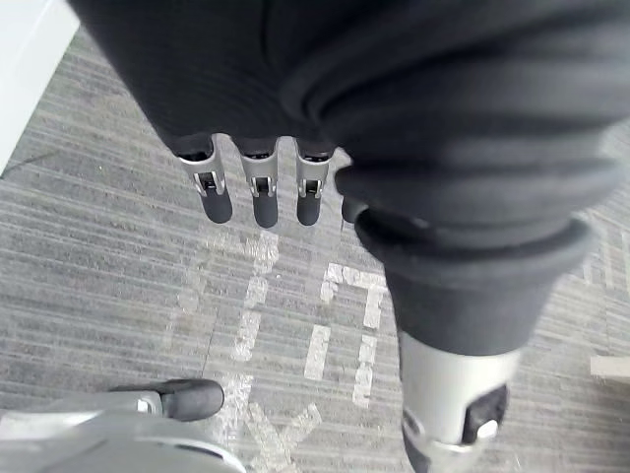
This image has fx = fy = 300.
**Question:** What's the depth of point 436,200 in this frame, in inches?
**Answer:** 2.0 inches.

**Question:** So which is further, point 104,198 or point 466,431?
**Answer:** Point 104,198.

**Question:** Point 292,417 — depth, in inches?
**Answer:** 24.3 inches.

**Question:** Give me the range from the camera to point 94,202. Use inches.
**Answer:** 22.6 inches.

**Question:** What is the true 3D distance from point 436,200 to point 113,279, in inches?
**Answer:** 25.9 inches.

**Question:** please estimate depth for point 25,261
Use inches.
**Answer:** 20.4 inches.

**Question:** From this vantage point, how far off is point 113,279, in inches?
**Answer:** 21.9 inches.

